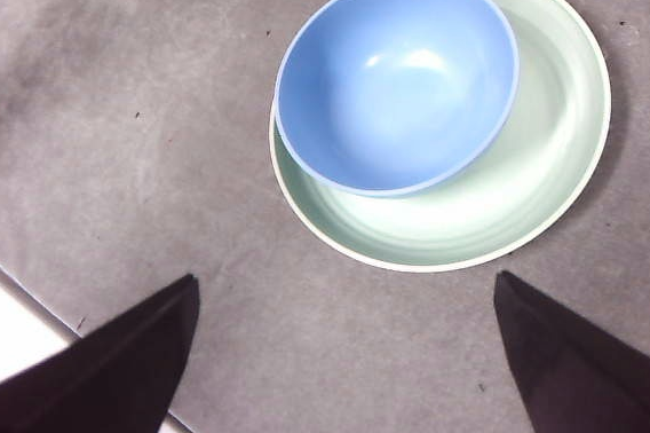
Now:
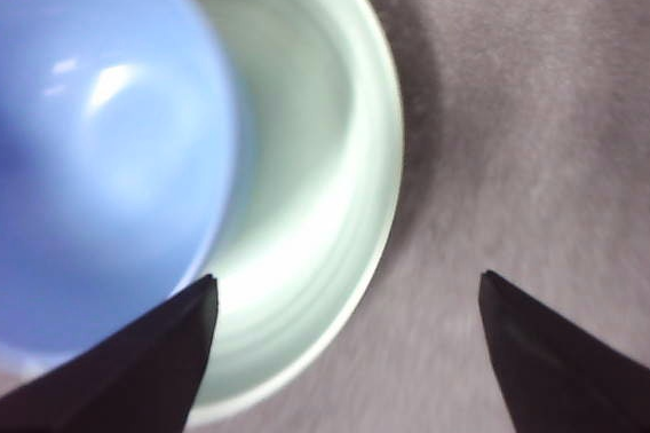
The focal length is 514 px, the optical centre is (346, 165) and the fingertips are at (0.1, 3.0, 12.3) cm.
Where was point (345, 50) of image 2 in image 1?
[566, 77]
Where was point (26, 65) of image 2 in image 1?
[357, 38]
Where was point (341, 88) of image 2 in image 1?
[556, 102]
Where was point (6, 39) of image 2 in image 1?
[359, 16]
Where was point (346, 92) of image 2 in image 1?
[560, 104]
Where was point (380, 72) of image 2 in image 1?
[593, 94]
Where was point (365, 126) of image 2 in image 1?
[570, 127]
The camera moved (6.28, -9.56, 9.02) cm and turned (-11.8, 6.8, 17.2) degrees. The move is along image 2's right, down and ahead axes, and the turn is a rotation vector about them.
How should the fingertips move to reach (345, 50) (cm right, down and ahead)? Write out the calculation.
Match in image 1: (566, 77)
Lens distortion: small
Corrected for the turn = (566, 77) rotated by (11.8, -6.8, -17.2) degrees = (458, -86)
Disparity in y = -86 - 50 = -136 px
Pixels from centre = -86 - 165 = -251 px
Depth = (focal length · move down - pixels from centre · move ahead) / disparity = (514 · (-9.56) - (-251) · 9.02) / (-136) = (-4913.84 - (-2264.02)) / (-136) = -2649.82 / (-136) = 19.5 cm
Right of the camera = (x - centre x) · depth / focal length = (345 - 346) · 19.5 / 514 = 0.0 cm
Down from the camera = (y - centre y) · depth / focal length = (50 - 165) · 19.5 / 514 = -4.4 cm
From the fingertips = (right, down, depth) - fingertips = (0.0, -4.4, 19.5) - (0.1, 3.0, 12.3) = (-0.1, -7.4, 7.2) cm
If I closed now, would that point be between the fingertips? no
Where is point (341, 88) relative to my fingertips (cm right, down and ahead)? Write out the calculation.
Match in image 1: (556, 102)
Lens distortion: small
Corrected for the turn = (556, 102) rotated by (11.8, -6.8, -17.2) degrees = (454, -57)
Disparity in y = -57 - 88 = -145 px
Pixels from centre = -57 - 165 = -222 px
Depth = (focal length · move down - pixels from centre · move ahead) / disparity = (514 · (-9.56) - (-222) · 9.02) / (-145) = (-4913.84 - (-2002.44)) / (-145) = -2911.4 / (-145) = 20.1 cm
Right of the camera = (x - centre x) · depth / focal length = (341 - 346) · 20.1 / 514 = -0.2 cm
Down from the camera = (y - centre y) · depth / focal length = (88 - 165) · 20.1 / 514 = -3.0 cm
From the fingertips = (right, down, depth) - fingertips = (-0.2, -3.0, 20.1) - (0.1, 3.0, 12.3) = (-0.3, -6.0, 7.8) cm
If I closed now, would that point be between the fingertips? no
